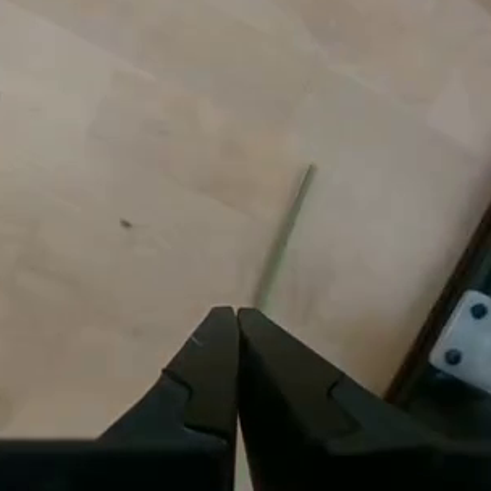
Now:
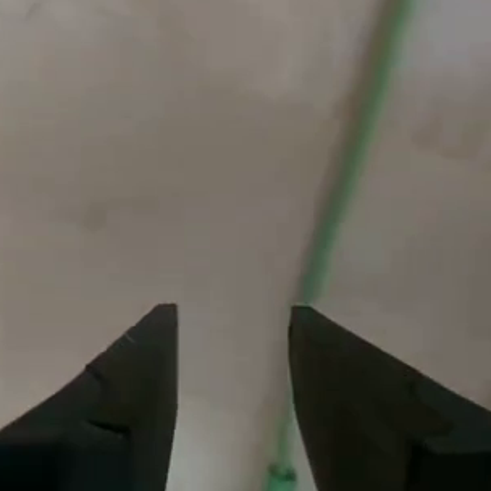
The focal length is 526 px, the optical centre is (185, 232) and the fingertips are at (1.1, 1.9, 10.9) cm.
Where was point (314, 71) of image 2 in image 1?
[245, 265]
